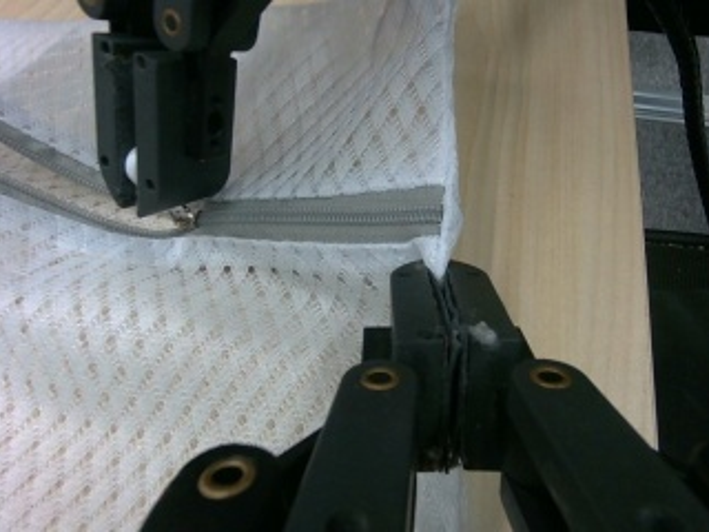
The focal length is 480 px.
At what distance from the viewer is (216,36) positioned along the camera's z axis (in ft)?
0.349

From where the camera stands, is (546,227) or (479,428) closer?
(479,428)

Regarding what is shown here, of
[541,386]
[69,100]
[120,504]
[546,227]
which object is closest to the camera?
[541,386]

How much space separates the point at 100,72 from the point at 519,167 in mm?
117

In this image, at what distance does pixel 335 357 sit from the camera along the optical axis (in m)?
0.104

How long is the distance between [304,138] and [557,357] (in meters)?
0.100

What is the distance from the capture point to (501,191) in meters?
0.145

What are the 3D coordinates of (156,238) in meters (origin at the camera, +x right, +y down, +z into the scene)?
(-0.057, -0.008, 0.144)

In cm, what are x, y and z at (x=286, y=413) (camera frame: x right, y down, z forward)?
(-1.3, 3.0, 10.0)

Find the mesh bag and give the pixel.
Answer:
(94, 366)

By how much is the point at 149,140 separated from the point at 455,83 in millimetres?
106

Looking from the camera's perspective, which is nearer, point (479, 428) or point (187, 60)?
point (479, 428)

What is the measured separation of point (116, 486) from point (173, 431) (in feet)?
0.052

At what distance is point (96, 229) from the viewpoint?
14.9cm

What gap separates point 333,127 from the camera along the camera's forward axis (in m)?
0.154

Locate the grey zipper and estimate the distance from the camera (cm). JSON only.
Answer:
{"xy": [326, 213], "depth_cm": 13.1}

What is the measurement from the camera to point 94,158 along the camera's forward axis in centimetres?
16.2

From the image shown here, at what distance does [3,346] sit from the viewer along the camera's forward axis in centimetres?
13.1

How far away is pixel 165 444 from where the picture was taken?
11.5cm
